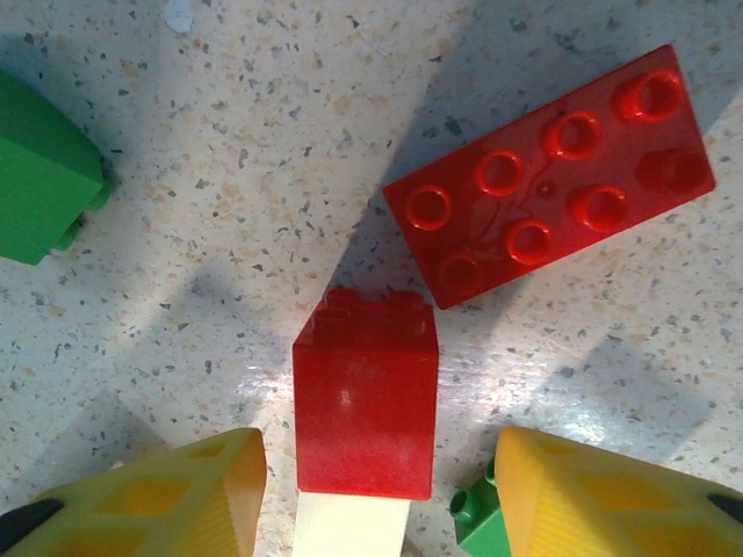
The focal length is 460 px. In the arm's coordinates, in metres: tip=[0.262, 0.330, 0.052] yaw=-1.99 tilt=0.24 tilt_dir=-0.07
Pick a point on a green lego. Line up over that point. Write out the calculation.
Green lego: pixel (52, 180)
Going straight down, the gripper lands at: (382, 430)
Error right in the image ~ -0.077 m
Error up in the image ~ 0.055 m
Image right, in the arm's axes = (cos(yaw), sin(yaw)) = (cos(-1.99), sin(-1.99)) = (-0.407, -0.913)
Image up, in the arm's axes = (-sin(yaw), cos(yaw)) = (0.913, -0.407)
Move = error right * image right + error up * image up = -0.077 * (-0.407, -0.913) + 0.055 * (0.913, -0.407) = (0.082, 0.048) m
Goal = tip + move = (0.262, 0.330) + (0.082, 0.048) = (0.344, 0.378) m
Distance to move = sqrt(0.082**2 + 0.048**2) = 0.095 m
Lined up before the move (within 0.02 m)? 0.095 >= 0.02, so no
